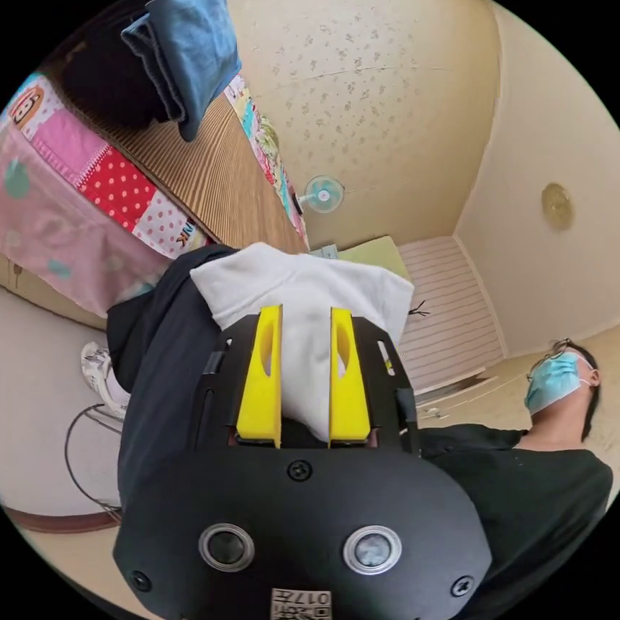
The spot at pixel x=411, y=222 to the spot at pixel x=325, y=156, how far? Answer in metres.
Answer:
1.96
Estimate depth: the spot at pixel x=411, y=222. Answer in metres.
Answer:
3.07
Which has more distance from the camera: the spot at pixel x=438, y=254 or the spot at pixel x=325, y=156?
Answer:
spot at pixel x=438, y=254
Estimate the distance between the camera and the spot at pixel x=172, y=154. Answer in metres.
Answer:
0.32
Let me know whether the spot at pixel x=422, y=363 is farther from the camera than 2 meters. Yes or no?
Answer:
yes
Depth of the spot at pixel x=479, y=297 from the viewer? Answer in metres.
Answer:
2.96
